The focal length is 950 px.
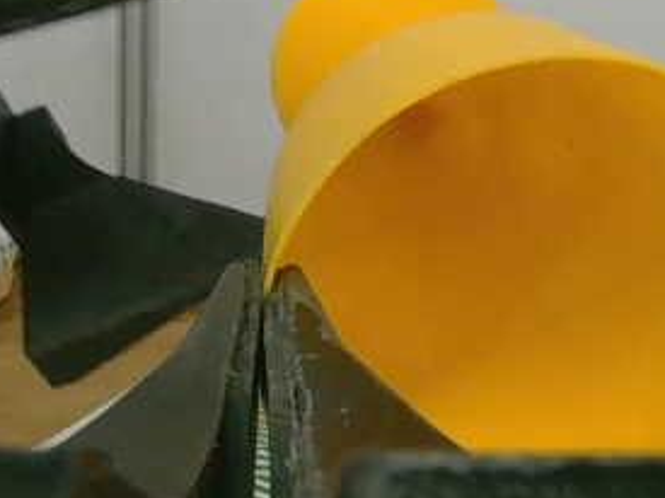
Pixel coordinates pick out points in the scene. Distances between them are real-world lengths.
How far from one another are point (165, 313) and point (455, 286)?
0.272ft

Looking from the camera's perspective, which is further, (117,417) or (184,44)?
(184,44)

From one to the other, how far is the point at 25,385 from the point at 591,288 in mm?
665

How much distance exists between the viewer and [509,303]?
0.203 metres

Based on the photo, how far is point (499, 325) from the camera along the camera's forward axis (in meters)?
0.202

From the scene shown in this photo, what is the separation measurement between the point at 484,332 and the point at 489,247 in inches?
0.73

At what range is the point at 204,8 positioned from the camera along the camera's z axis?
80.5 centimetres

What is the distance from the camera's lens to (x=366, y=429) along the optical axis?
0.280 feet

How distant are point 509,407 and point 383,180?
53 millimetres

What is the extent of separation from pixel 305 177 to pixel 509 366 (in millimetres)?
77

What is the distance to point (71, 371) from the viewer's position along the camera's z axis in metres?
0.255

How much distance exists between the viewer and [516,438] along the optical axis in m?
0.184

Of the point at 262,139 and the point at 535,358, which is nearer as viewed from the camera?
the point at 535,358

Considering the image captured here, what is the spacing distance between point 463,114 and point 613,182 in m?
0.037

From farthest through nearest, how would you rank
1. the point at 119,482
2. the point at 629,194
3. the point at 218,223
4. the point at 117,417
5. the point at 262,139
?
the point at 262,139 → the point at 218,223 → the point at 629,194 → the point at 117,417 → the point at 119,482

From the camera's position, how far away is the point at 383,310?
0.649 ft

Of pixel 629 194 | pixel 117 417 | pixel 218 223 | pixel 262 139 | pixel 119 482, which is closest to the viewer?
pixel 119 482

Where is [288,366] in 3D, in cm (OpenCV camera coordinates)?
(-0.5, 1.2, 10.2)

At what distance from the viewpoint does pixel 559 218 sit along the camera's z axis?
0.657ft

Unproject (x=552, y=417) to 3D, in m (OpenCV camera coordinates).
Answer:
(0.042, 0.032, 0.186)

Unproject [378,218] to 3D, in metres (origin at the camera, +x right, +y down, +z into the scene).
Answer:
(0.010, -0.007, 0.204)

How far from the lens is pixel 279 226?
0.138m

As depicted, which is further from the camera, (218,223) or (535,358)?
(218,223)
